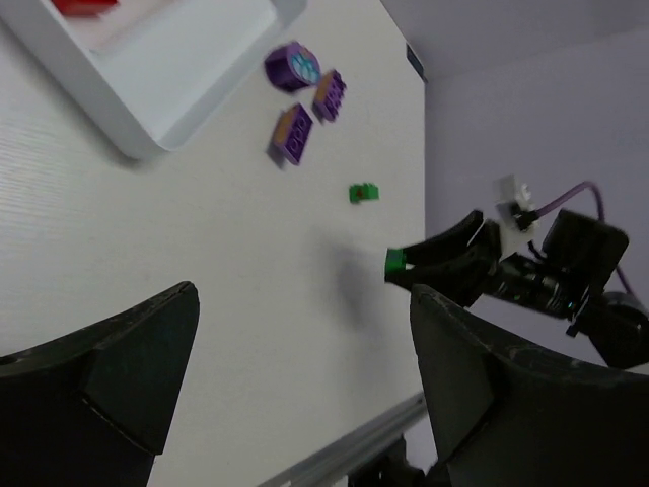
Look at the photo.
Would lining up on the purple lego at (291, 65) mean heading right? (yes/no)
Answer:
No
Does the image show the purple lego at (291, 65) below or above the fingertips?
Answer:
The purple lego at (291, 65) appears above the fingertips in the image.
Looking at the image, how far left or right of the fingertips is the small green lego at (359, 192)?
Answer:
I'd say 6.3cm right.
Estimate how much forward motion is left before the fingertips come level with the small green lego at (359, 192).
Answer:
33.8cm from the fingertips.
